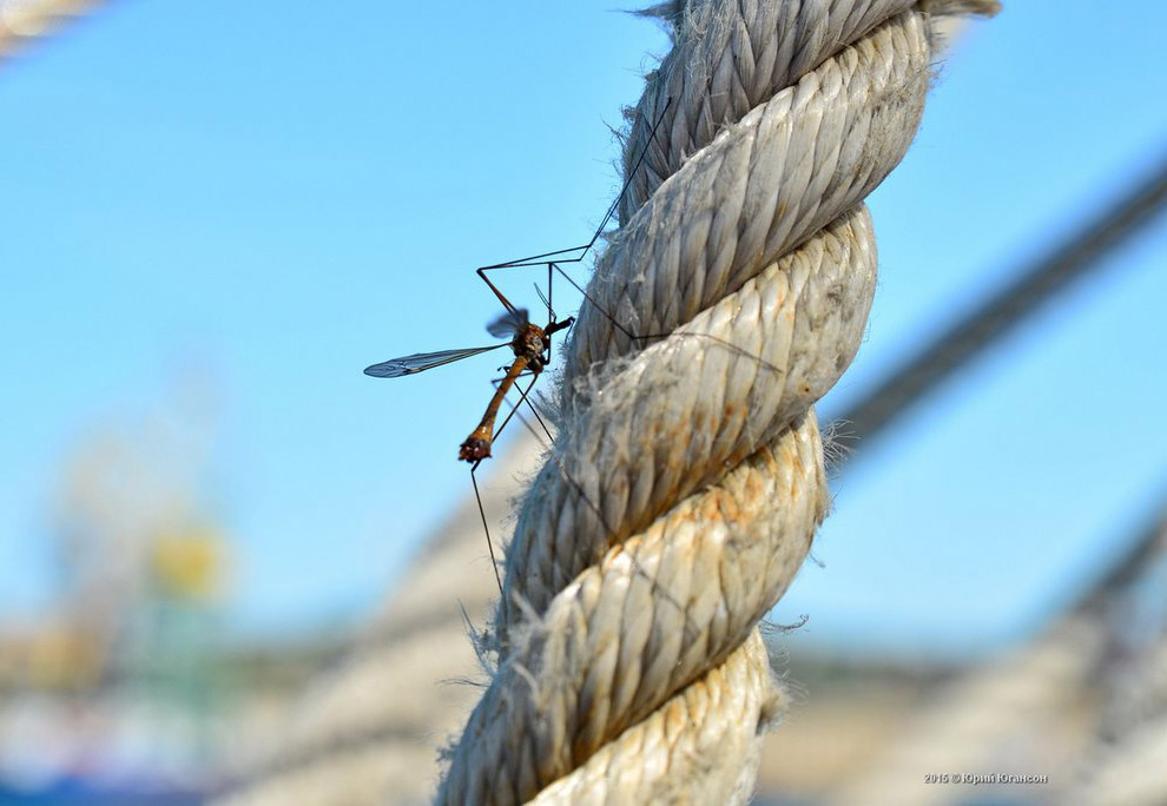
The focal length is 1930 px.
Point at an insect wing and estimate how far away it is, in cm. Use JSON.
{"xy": [422, 362], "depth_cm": 21.3}
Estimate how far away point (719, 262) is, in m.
0.142
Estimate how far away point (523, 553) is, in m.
0.143
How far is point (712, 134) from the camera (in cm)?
14.4
